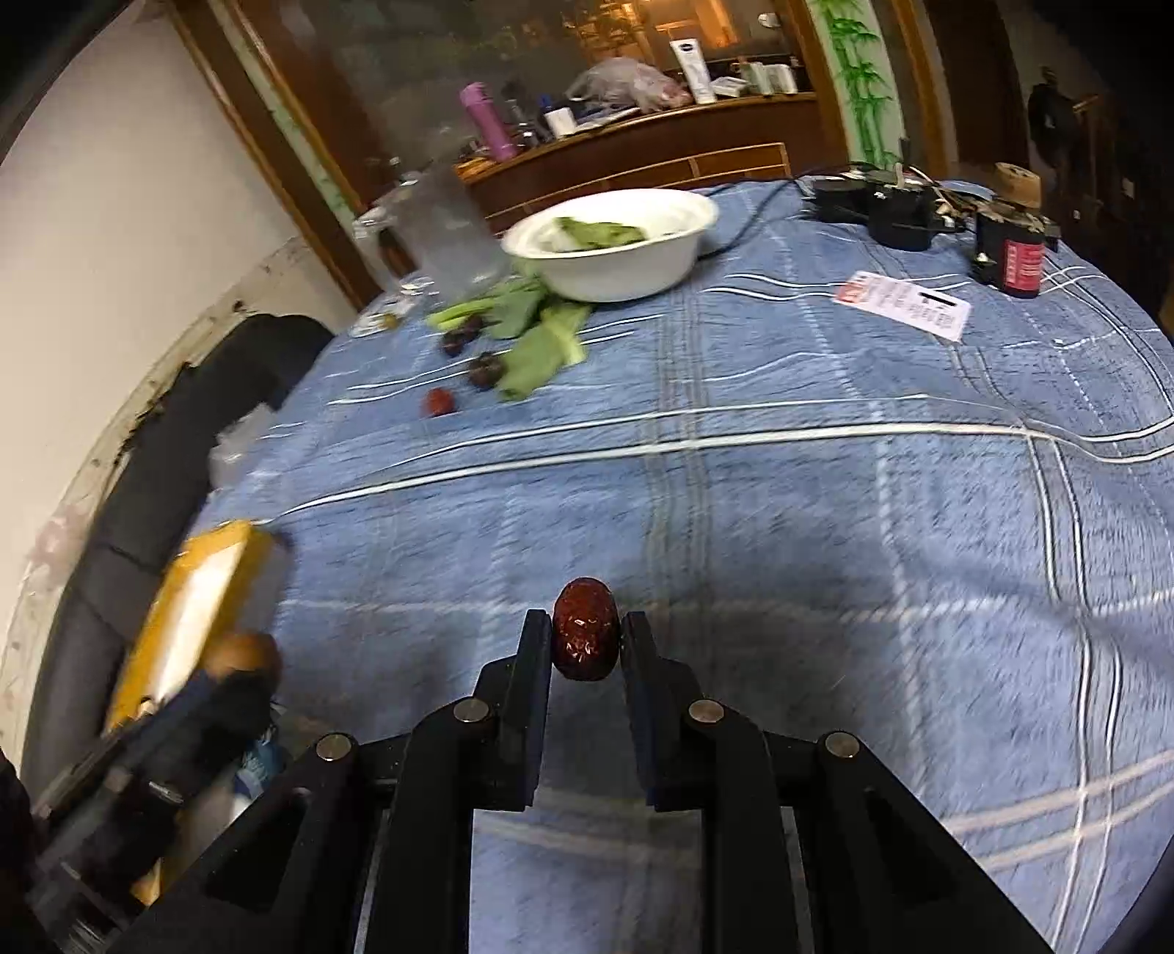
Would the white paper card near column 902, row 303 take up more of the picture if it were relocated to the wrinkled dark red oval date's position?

yes

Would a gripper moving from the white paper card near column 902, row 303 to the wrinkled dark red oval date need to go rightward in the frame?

no

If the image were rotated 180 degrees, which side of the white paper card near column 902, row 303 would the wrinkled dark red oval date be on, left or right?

right

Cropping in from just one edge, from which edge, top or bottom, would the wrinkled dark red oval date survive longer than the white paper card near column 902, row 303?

top

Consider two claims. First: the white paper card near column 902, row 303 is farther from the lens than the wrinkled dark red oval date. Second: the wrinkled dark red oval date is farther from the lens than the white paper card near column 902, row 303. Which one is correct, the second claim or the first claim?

the first claim

